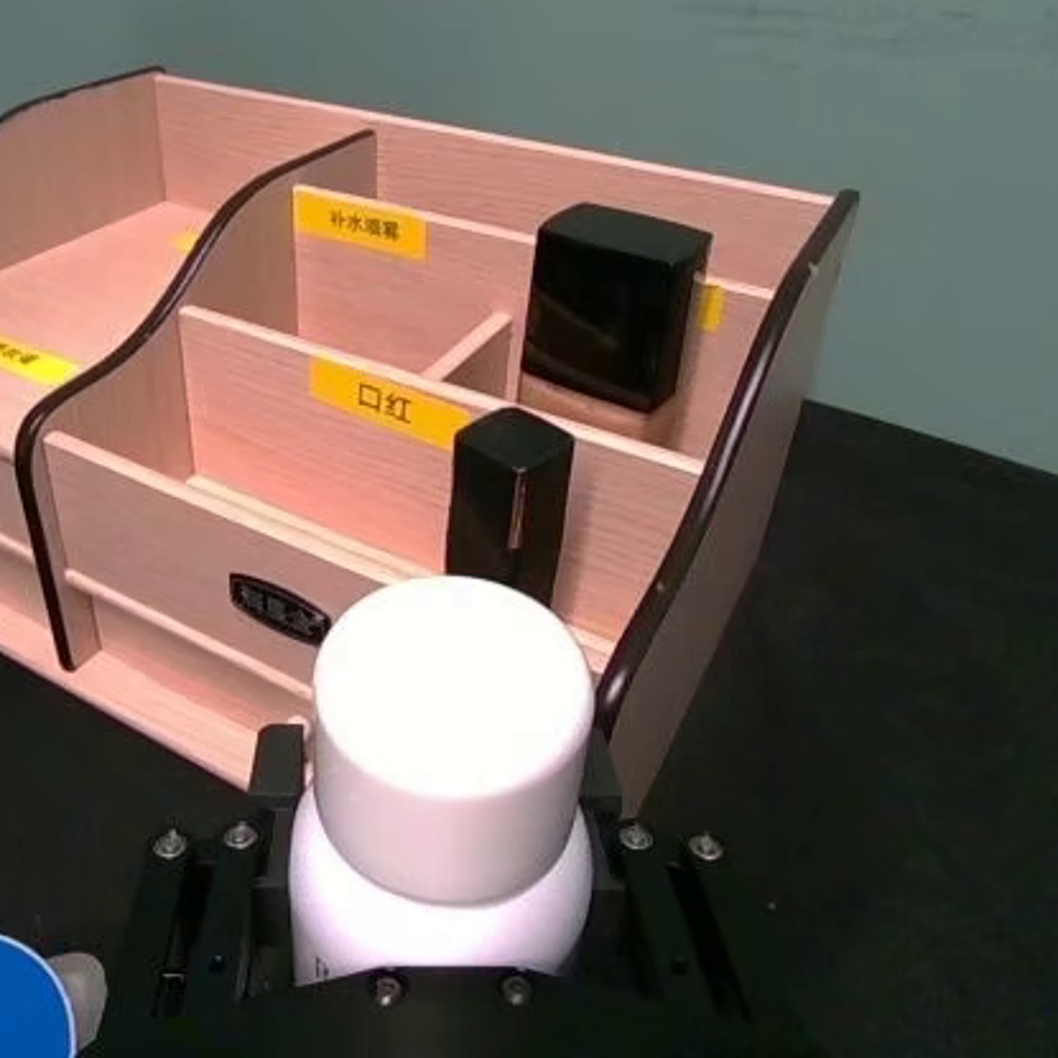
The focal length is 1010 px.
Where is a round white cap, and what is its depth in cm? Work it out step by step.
Pixel: (455, 689)
Opposite edges: (453, 577), (453, 901)
Size in the image = 901 - 577 = 324 px
Physical size ≈ 4.0 cm
Depth = focal length × physical size / size in the image = 1010 × 4.0 / 324 = 12.5 cm
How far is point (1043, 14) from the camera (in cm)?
36.9
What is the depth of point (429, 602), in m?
0.133
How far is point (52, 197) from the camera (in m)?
0.385
